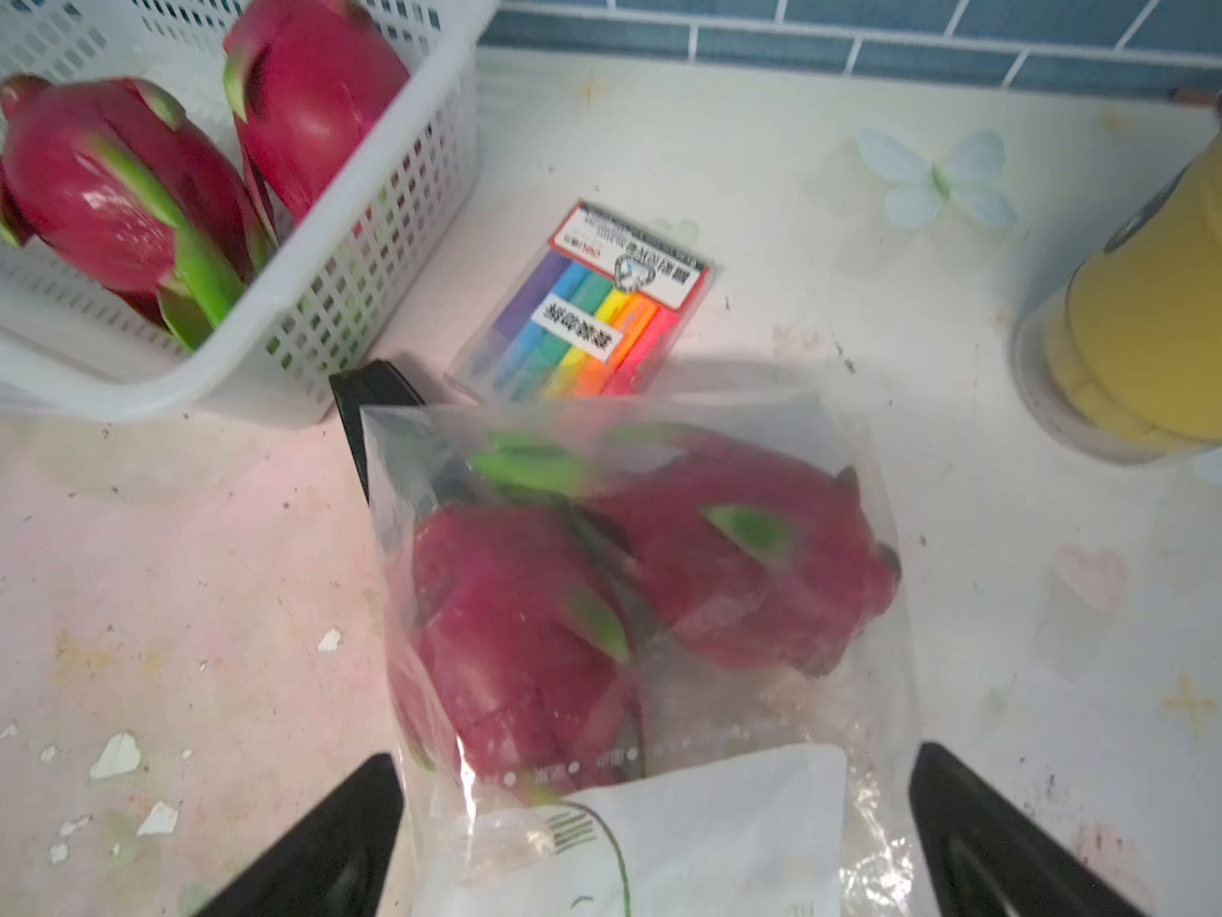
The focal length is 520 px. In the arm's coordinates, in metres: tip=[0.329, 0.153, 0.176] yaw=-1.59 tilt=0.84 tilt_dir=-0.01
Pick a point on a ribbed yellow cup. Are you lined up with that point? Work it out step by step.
Ribbed yellow cup: pixel (1210, 277)
Spot straight below the gripper: (646, 737)
Error right in the image: about 0.225 m
Error up in the image: about 0.160 m
Image right, in the arm's axes = (cos(yaw), sin(yaw)) = (cos(-1.59), sin(-1.59)) = (-0.019, -1.000)
Image up, in the arm's axes = (-sin(yaw), cos(yaw)) = (1.000, -0.019)
Move = error right * image right + error up * image up = 0.225 * (-0.019, -1.000) + 0.160 * (1.000, -0.019) = (0.156, -0.228) m
Goal = tip + move = (0.329, 0.153) + (0.156, -0.228) = (0.485, -0.075) m
Distance to move = sqrt(0.156^2 + (-0.228)^2) = 0.276 m
Lined up (within 0.02 m)? 0.276 >= 0.02, so no
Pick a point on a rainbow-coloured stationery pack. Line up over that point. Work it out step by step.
Rainbow-coloured stationery pack: pixel (591, 318)
Spot straight below the gripper: (646, 737)
Error right in the image: about -0.034 m
Error up in the image: about 0.201 m
Image right, in the arm's axes = (cos(yaw), sin(yaw)) = (cos(-1.59), sin(-1.59)) = (-0.019, -1.000)
Image up, in the arm's axes = (-sin(yaw), cos(yaw)) = (1.000, -0.019)
Move = error right * image right + error up * image up = -0.034 * (-0.019, -1.000) + 0.201 * (1.000, -0.019) = (0.202, 0.030) m
Goal = tip + move = (0.329, 0.153) + (0.202, 0.030) = (0.531, 0.183) m
Distance to move = sqrt(0.202^2 + 0.030^2) = 0.204 m
Lined up before moving (within 0.02 m)? 0.204 >= 0.02, so no
